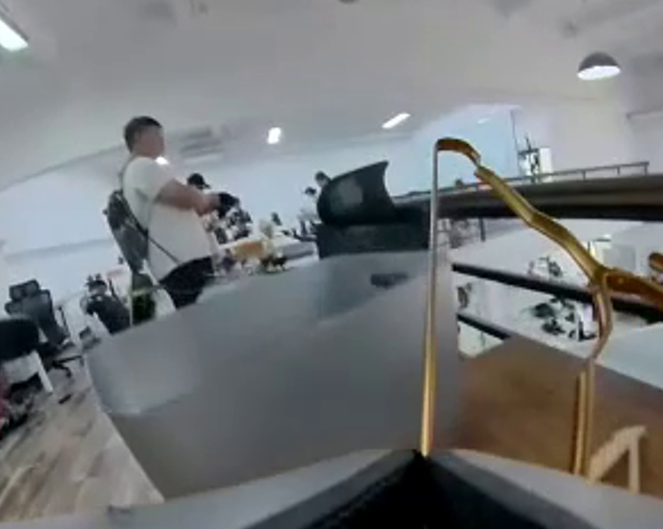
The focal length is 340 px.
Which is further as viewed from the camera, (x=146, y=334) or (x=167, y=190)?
(x=167, y=190)

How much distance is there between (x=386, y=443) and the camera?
11.39 inches

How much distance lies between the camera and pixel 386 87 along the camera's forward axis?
3.94 metres

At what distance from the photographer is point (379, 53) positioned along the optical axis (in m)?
3.82

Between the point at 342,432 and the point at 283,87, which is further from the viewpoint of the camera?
the point at 283,87

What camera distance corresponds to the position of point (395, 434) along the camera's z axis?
0.30 m

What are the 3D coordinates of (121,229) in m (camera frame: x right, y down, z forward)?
(-1.233, -0.207, 1.964)

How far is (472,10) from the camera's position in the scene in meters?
3.85

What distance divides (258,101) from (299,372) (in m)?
3.99

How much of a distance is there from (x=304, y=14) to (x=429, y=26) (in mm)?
1600

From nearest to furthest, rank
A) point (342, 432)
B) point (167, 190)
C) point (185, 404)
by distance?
point (185, 404), point (342, 432), point (167, 190)

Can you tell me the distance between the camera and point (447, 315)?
35.4 cm

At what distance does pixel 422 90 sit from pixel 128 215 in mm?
3658

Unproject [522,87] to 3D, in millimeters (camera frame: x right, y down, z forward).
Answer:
(2720, -2717, 4279)

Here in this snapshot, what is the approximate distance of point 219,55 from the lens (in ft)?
11.36

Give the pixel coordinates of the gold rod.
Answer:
[429, 365]

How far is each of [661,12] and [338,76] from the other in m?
4.52

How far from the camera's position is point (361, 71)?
3.84 metres
